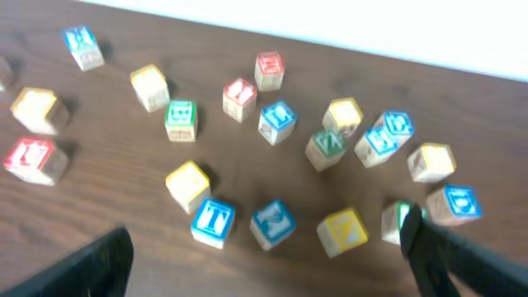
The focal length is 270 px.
1. Is the yellow cube at <341, 231> still farther away than 15 cm along the line the tool tip is pointing?
[1] Yes
[2] No
[2] No
2. Robot, how far are your fingertips from the green-R wooden cube at <182, 112>?
[1] 47.0 cm
[2] 22.1 cm
[2] 22.1 cm
3. Which way to the yellow cube at <341, 231> from the tool tip, left or right?
[1] right
[2] left
[1] right
4. Are the gripper fingertips closer than 7 cm to the pineapple-marked cube at <187, 181>?
[1] No
[2] Yes
[1] No
